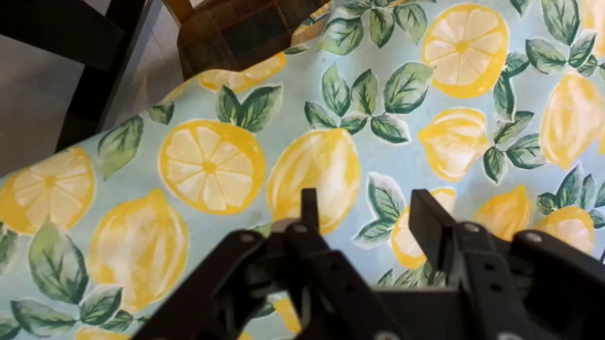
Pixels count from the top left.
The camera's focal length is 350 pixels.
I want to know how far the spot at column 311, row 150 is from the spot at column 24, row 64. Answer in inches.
42.5
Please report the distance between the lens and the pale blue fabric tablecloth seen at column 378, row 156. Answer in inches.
12.2
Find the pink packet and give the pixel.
No pink packet in view.
